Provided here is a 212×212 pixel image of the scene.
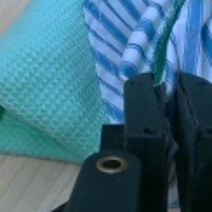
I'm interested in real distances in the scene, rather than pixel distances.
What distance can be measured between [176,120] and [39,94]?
7.0cm

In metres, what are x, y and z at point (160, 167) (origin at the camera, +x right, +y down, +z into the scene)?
(0.011, 0.012, 0.077)

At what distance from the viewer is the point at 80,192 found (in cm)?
6.3

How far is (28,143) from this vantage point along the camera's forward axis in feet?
0.536

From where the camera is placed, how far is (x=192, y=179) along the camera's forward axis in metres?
0.075

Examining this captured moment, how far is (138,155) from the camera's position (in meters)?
0.076

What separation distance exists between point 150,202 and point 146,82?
0.097 feet

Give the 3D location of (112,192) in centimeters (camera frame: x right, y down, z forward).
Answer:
(0.1, 1.4, 6.3)

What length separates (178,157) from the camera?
9.0cm

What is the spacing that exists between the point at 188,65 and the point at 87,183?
1.84 inches

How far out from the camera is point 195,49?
0.098 metres

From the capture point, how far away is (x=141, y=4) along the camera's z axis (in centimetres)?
14.2

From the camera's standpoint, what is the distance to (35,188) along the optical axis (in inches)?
6.24

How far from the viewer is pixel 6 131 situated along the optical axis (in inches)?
6.61

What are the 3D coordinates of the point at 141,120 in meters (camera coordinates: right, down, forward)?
(0.008, 0.003, 0.080)
